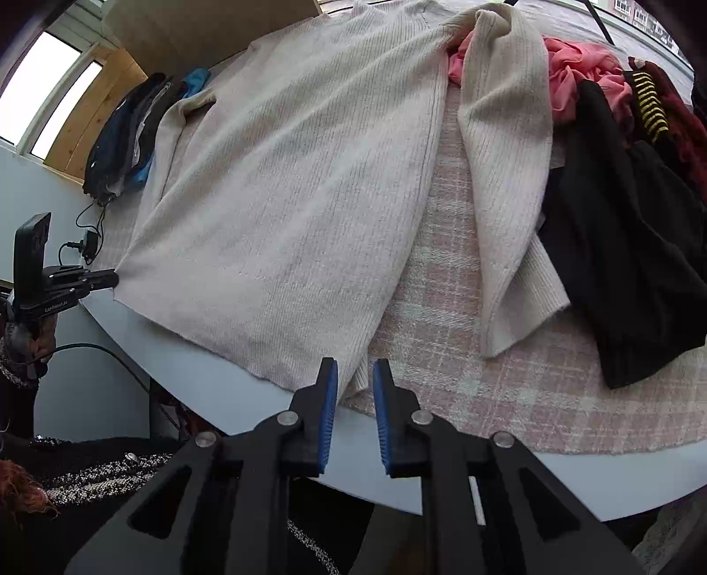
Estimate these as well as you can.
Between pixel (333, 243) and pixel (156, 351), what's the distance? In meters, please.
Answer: 0.286 metres
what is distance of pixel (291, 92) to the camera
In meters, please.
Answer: 0.235 metres
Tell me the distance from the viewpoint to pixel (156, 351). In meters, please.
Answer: 0.285 metres
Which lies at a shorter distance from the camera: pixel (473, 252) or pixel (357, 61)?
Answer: pixel (473, 252)
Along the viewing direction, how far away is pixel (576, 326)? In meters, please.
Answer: 0.139 metres
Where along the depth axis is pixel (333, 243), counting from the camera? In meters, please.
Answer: 0.194 metres
